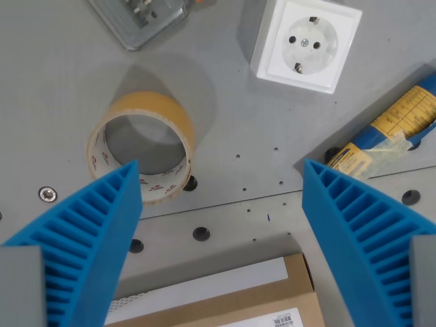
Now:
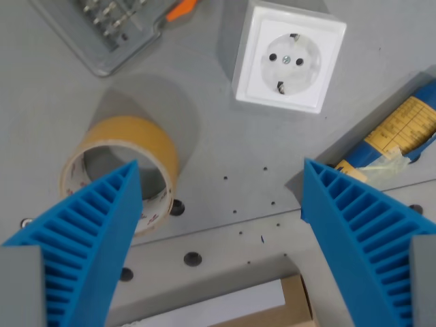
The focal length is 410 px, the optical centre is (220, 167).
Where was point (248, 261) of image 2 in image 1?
[253, 239]
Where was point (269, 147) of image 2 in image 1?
[281, 128]
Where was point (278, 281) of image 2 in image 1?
[281, 258]
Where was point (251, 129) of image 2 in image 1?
[265, 110]
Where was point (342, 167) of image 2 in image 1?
[349, 149]
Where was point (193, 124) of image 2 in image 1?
[211, 102]
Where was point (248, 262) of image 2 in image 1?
[254, 239]
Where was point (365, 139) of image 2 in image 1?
[371, 124]
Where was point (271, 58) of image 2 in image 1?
[290, 41]
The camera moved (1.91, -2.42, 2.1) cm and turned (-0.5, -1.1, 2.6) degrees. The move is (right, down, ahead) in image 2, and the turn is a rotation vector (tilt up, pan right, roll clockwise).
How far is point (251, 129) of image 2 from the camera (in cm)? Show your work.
In image 1: (265, 110)
Lens distortion: small
With the camera's turn undone = (265, 110) rotated by (0.5, 1.1, -2.6) degrees = (270, 104)
Disparity in y = 104 - 129 = -25 px
Pixels from centre = 104 - 167 = -63 px
Depth = (focal length * move down - pixels from centre * move ahead) / disparity = (410 * (-2.42) - (-63) * 2.1) / (-25) = (-992.2 - (-132.3)) / (-25) = -859.9 / (-25) = 34.4 cm
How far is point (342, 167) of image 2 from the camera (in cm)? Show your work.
In image 1: (349, 149)
Lens distortion: small
With the camera's turn undone = (349, 149) rotated by (0.5, 1.1, -2.6) degrees = (357, 139)
Disparity in y = 139 - 167 = -28 px
Pixels from centre = 139 - 167 = -28 px
Depth = (focal length * move down - pixels from centre * move ahead) / disparity = (410 * (-2.42) - (-28) * 2.1) / (-28) = (-992.2 - (-58.8)) / (-28) = -933.4 / (-28) = 33.3 cm
